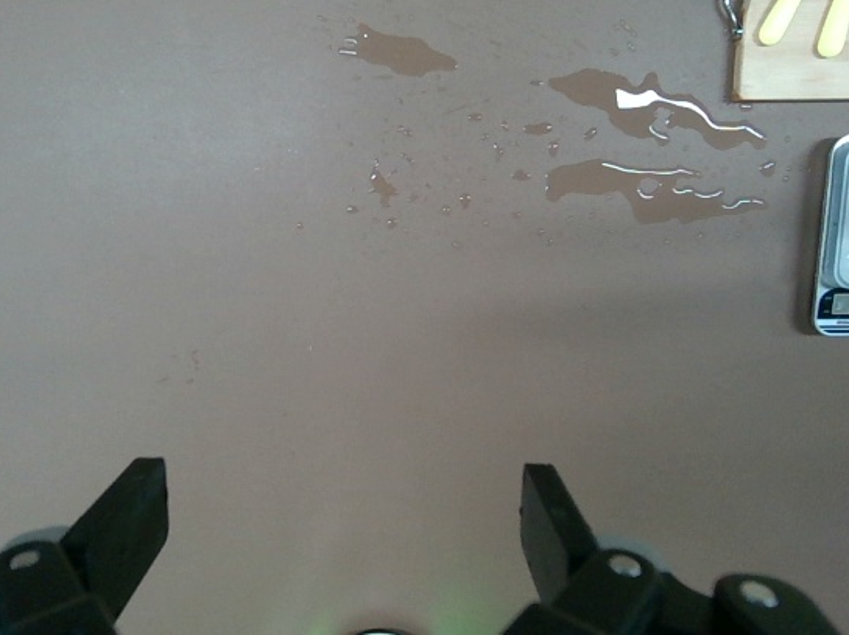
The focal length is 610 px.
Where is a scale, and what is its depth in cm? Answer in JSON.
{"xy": [843, 312], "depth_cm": 60.7}
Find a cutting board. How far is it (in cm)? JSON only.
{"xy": [785, 70], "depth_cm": 57.6}
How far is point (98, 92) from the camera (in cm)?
61.2
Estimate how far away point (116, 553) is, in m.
0.125
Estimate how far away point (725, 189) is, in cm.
61.2
